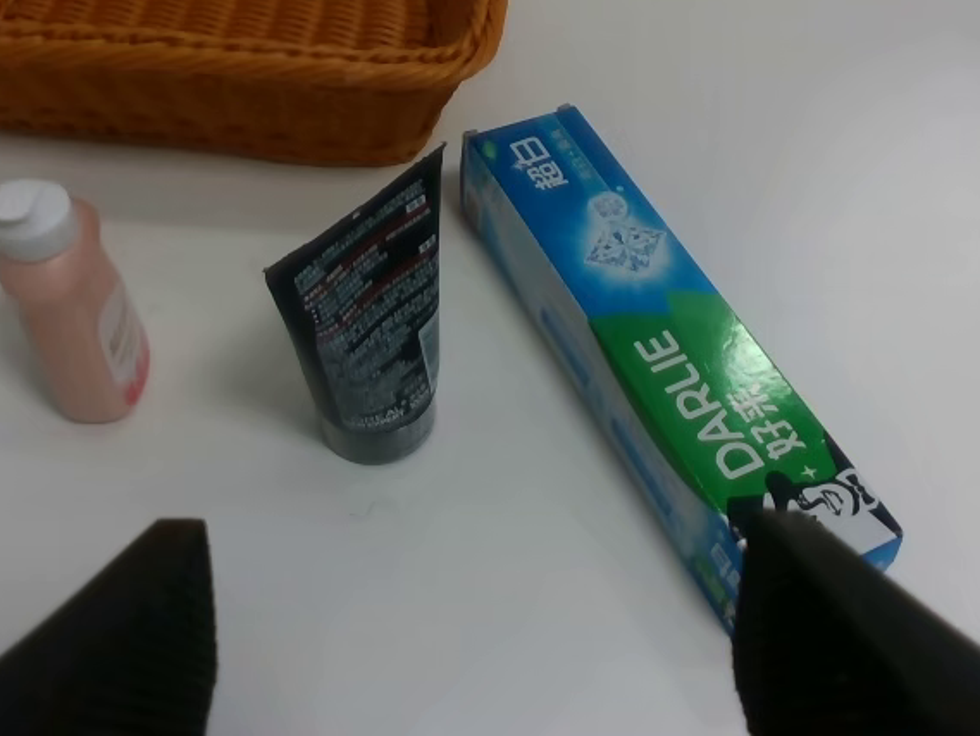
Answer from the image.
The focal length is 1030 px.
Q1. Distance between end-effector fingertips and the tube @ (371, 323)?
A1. approx 24.0 centimeters

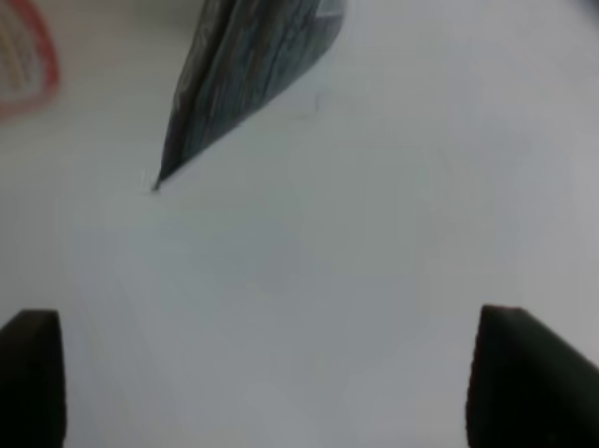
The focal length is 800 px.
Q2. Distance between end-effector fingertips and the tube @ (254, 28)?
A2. approx 11.6 centimeters

